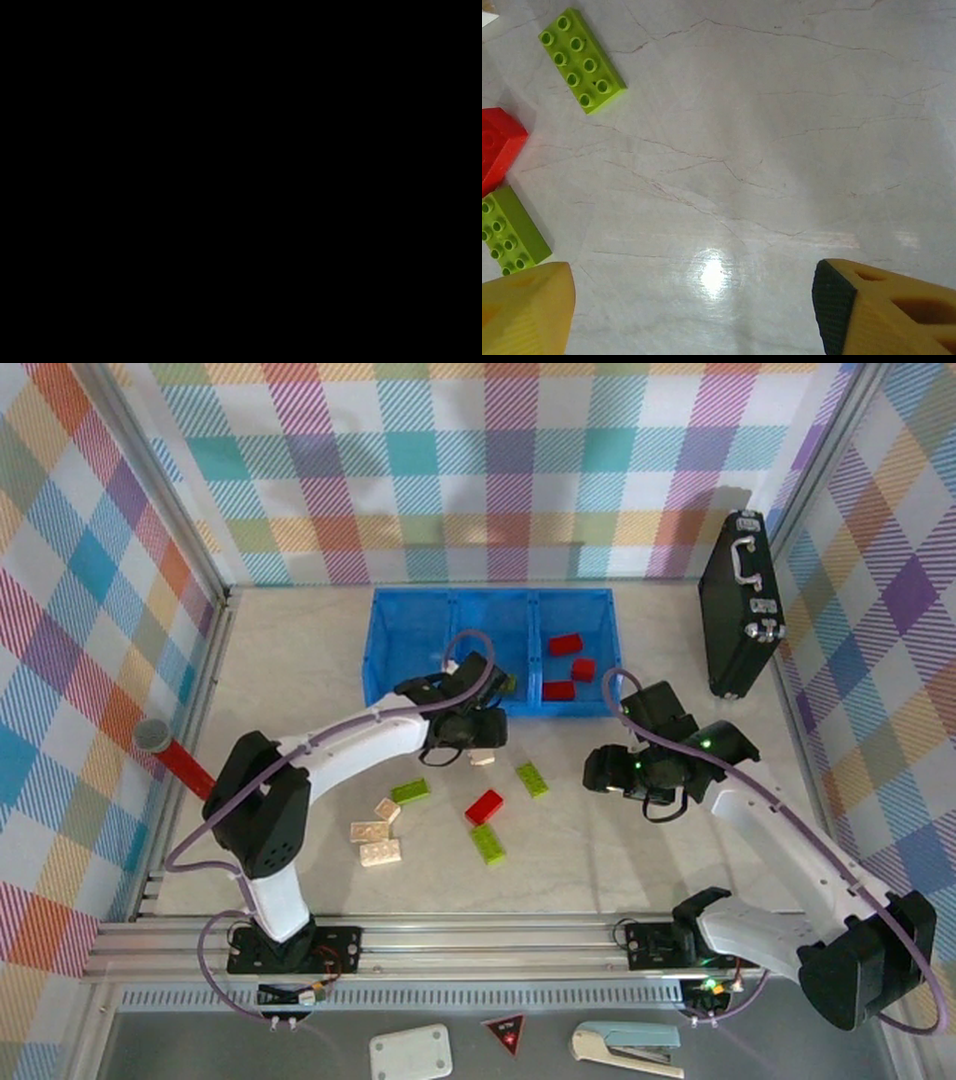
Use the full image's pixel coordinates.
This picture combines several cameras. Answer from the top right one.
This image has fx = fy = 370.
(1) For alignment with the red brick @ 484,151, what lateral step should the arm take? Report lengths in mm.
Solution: 147 mm left
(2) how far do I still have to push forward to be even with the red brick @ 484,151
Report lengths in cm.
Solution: 15.9 cm
